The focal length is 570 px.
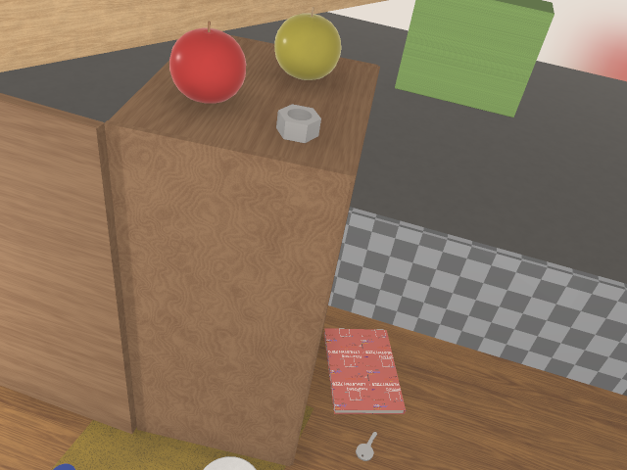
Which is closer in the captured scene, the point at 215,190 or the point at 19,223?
the point at 215,190

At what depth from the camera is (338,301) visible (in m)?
1.333

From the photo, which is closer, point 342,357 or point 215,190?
point 215,190

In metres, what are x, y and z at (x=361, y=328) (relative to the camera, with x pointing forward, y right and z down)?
(1.108, 0.094, 0.182)

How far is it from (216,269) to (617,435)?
796 mm

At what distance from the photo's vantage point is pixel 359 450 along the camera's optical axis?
2.959 ft

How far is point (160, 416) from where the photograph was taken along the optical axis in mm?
848

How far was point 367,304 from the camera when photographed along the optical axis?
4.306ft

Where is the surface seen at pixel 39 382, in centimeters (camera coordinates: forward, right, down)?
(86.2, -41.4, 22.3)

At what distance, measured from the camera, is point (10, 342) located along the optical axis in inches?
32.22

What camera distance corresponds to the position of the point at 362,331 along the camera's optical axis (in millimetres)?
1086

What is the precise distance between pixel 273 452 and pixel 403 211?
2.038 metres

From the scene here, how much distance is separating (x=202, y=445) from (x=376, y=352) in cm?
35.3

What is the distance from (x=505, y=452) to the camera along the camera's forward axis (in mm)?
939

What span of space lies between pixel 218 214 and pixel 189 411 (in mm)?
372

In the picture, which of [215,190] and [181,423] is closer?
[215,190]

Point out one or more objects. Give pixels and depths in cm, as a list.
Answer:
- nut (298,127): 56.1 cm
- key (365,449): 90.5 cm
- book (362,372): 101.0 cm

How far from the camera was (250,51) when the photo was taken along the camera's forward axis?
2.401ft
